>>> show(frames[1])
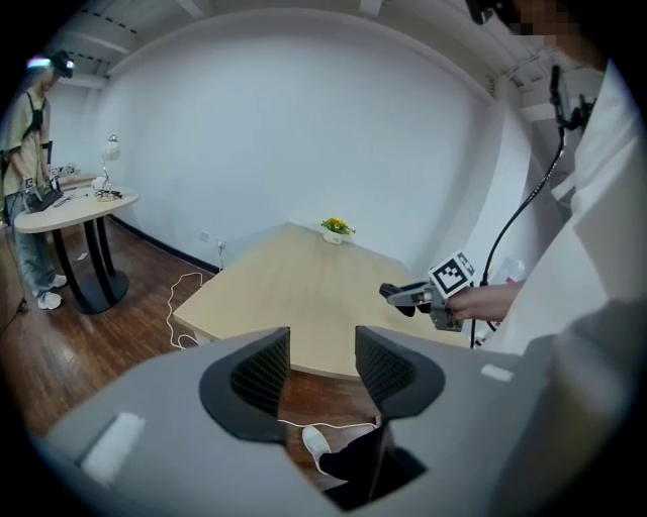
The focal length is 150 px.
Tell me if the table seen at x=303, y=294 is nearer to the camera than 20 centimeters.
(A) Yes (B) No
B

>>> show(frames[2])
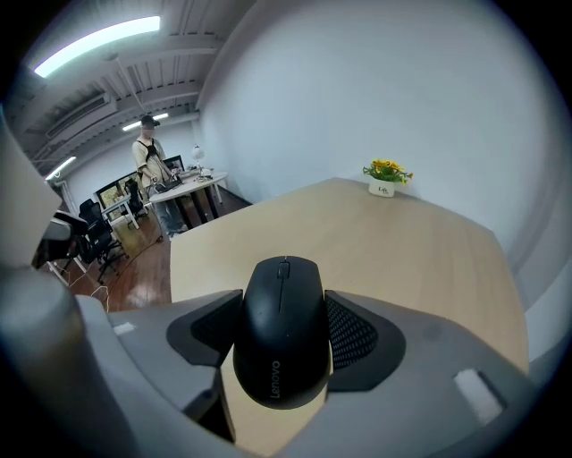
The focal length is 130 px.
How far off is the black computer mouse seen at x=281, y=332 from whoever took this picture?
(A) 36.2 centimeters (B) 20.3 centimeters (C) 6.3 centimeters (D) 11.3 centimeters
C

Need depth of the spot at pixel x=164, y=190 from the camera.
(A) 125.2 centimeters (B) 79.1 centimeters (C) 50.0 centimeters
A

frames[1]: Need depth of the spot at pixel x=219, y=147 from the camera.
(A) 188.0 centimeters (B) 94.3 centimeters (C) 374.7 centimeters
B

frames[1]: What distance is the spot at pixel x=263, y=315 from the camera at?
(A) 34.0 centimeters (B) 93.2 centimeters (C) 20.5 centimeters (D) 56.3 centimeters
A

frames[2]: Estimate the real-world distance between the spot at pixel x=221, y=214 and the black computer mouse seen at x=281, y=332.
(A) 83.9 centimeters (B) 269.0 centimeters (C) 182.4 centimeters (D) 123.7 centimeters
B

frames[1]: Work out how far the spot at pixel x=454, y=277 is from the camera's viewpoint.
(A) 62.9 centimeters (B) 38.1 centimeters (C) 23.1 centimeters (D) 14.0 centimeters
C

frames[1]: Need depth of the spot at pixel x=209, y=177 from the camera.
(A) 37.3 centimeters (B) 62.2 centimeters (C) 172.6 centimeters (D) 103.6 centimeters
D

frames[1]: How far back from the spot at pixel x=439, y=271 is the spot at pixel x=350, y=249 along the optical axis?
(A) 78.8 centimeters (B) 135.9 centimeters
A

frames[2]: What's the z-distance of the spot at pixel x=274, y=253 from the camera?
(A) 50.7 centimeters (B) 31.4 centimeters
B

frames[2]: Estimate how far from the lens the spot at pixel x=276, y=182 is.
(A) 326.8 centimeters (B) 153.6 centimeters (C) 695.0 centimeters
B

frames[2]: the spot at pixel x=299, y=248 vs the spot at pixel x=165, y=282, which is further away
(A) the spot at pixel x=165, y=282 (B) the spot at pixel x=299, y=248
A

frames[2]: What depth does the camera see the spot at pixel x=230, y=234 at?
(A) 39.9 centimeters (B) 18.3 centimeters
A

